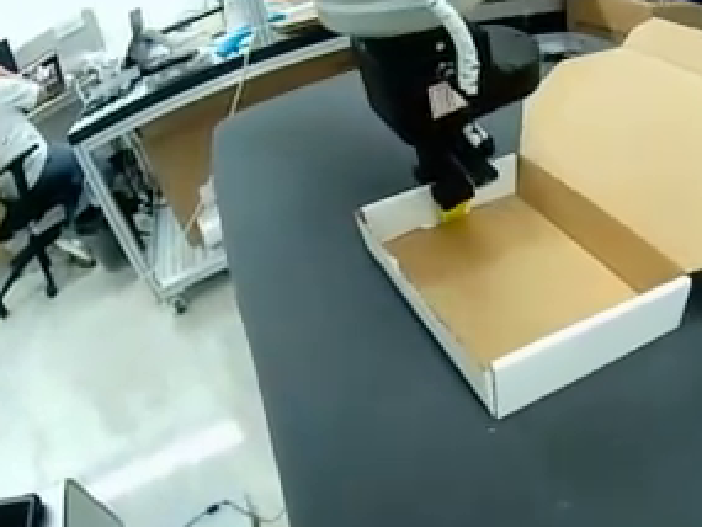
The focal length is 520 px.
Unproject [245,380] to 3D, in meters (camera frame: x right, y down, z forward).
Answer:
(-0.293, 0.305, 1.362)

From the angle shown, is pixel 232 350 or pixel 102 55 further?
pixel 102 55

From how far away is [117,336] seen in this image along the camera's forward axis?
67.85 inches

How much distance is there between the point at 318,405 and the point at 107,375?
4.941 ft

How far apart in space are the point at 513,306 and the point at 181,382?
4.221 ft

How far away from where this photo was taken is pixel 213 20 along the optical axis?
1.912m

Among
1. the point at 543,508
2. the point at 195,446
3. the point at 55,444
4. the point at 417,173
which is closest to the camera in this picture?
the point at 543,508

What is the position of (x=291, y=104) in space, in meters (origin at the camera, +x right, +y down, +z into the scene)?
(-0.099, -0.251, 0.790)

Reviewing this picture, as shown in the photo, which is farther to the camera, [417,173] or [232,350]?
[232,350]

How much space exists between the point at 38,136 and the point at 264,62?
1.540 meters

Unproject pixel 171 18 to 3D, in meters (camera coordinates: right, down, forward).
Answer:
(-0.830, -1.102, 2.030)

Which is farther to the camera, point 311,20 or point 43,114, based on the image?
point 43,114

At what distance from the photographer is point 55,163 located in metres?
2.213

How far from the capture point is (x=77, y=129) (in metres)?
1.314

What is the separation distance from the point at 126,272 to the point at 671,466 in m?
2.165

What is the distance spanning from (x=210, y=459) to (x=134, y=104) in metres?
0.969

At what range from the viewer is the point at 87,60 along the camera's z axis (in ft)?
8.525

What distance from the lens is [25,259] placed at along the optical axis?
2364 millimetres

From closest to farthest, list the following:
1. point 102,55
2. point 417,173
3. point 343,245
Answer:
point 417,173 < point 343,245 < point 102,55

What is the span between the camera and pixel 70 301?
2043 mm

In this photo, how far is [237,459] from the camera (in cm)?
114.5

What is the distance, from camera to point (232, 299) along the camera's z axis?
5.510 ft

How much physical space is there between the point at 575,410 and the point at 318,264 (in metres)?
0.236
